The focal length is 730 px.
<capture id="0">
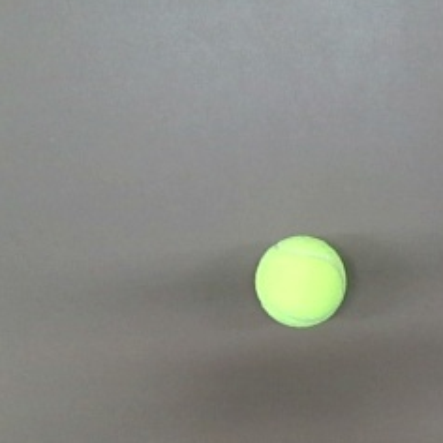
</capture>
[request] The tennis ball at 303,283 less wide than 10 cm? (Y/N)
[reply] Y.
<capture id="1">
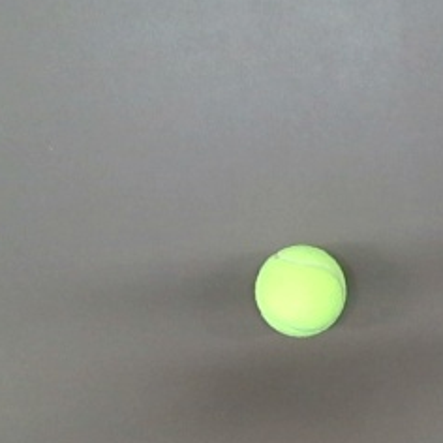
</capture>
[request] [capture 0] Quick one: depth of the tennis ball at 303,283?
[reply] 48.0 cm.
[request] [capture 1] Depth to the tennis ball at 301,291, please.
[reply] 48.0 cm.
